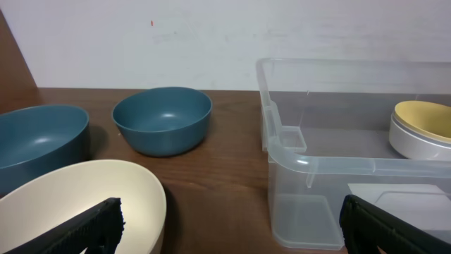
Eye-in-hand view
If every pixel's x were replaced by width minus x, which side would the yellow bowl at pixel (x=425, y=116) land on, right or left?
left
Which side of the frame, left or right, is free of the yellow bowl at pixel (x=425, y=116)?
left
